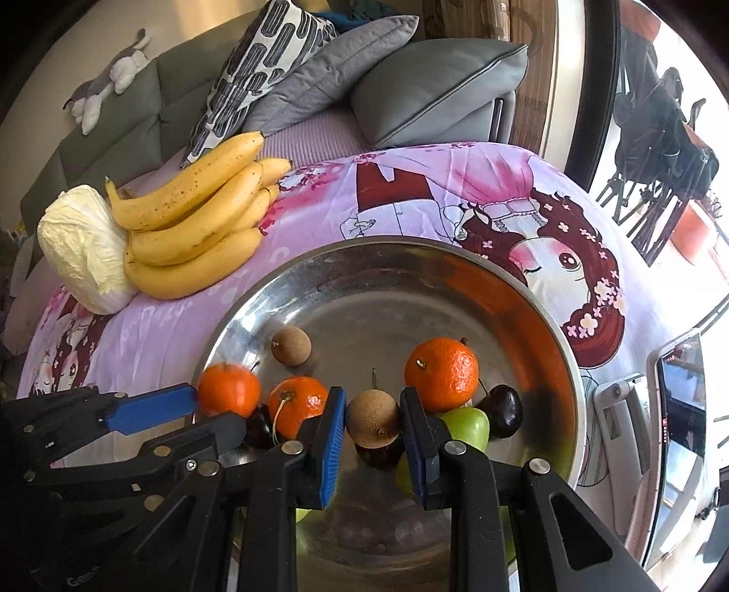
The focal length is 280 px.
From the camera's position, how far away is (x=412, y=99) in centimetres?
31.4

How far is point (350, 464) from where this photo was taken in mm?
149

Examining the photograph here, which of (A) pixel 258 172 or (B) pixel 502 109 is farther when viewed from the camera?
(B) pixel 502 109

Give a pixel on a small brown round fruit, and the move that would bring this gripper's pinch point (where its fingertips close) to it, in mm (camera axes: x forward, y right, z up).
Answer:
[372, 418], offset (-23, 0, -2)

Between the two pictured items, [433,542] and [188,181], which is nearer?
[433,542]

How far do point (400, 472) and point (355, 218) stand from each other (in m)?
0.227

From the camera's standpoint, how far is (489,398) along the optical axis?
0.142 m

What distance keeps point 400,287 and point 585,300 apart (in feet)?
0.501

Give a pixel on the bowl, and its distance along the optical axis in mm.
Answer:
(546,328), 144 mm

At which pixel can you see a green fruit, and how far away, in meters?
(466,426), 0.122 meters

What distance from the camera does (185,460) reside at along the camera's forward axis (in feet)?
0.256

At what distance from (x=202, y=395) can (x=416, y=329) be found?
143 mm

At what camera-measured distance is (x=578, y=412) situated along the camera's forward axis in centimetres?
11.3

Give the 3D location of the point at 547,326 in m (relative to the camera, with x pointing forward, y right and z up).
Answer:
(0.144, 0.106, -0.003)

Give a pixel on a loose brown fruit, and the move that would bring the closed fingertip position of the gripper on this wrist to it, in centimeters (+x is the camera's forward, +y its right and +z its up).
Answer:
(291,344), offset (4.2, -5.0, 2.2)

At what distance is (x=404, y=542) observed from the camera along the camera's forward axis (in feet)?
0.394

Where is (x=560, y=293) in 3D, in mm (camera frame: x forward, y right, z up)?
(181, 149, 22)

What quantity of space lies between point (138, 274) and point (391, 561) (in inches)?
13.30

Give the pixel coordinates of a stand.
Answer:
(619, 436)

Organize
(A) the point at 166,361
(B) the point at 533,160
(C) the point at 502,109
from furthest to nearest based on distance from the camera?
(C) the point at 502,109 → (B) the point at 533,160 → (A) the point at 166,361

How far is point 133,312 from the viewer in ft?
0.787

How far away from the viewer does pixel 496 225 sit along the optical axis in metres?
0.232
